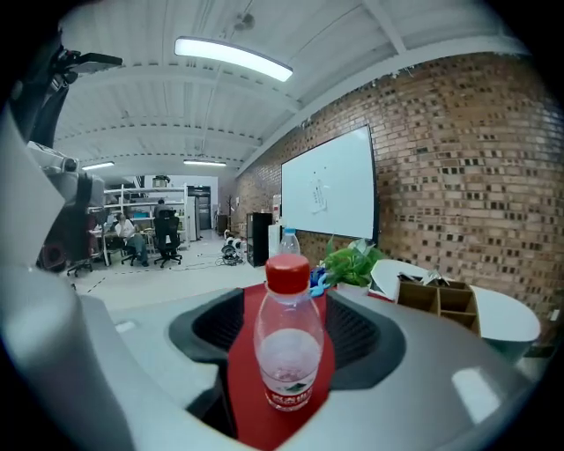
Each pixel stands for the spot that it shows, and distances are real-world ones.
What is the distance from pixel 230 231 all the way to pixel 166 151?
3296 millimetres

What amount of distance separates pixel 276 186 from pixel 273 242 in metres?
1.11

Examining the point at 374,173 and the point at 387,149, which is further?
the point at 387,149

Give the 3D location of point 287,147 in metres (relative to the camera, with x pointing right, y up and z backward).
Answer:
(0.078, 1.340, -2.135)

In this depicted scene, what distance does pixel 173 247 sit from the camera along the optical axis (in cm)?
225.4

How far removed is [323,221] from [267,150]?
2.31 meters

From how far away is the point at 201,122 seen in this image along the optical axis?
2.07 m

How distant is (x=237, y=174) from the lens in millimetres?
4559

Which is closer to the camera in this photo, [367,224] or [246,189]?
[367,224]

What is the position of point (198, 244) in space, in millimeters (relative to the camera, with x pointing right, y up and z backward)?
(-2728, -655, -3856)

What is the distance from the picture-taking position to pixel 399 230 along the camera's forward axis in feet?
3.05

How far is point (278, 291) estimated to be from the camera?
0.10 m

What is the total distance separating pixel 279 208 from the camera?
198.2cm

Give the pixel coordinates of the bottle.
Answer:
[287,351]

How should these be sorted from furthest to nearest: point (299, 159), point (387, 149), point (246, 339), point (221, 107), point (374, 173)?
point (221, 107) > point (299, 159) > point (387, 149) > point (374, 173) > point (246, 339)

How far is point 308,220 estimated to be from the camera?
4.686 ft

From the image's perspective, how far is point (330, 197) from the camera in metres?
1.18

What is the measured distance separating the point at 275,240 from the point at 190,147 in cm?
351.0
